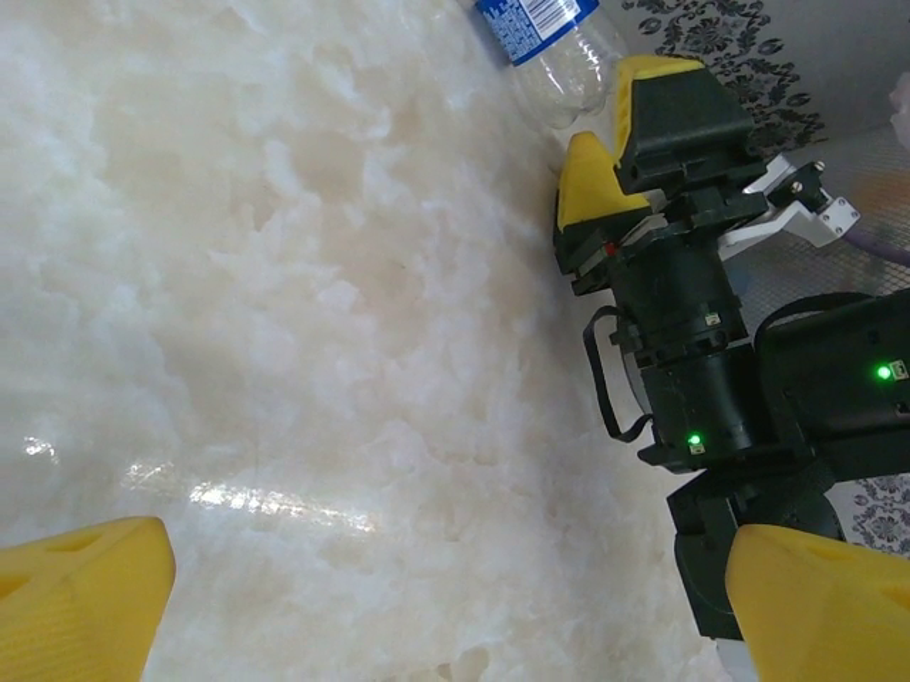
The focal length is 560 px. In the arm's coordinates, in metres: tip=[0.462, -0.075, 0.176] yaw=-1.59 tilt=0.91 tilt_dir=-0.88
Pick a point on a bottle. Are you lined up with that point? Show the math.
Bottle: at (563, 46)
Spot straight below the gripper: (156, 461)
Error right in the image ≈ 0.178 m
Error up in the image ≈ 0.214 m
Image right, in the arm's axes = (cos(yaw), sin(yaw)) = (cos(-1.59), sin(-1.59)) = (-0.019, -1.000)
Image up, in the arm's axes = (-sin(yaw), cos(yaw)) = (1.000, -0.019)
Move = error right × image right + error up × image up = 0.178 × (-0.019, -1.000) + 0.214 × (1.000, -0.019) = (0.211, -0.182) m
Goal = tip + move = (0.462, -0.075) + (0.211, -0.182) = (0.673, -0.257) m
Distance to move = √(0.211² + (-0.182)²) = 0.279 m
Lined up (within 0.02 m)? 0.279 ≥ 0.02, so no
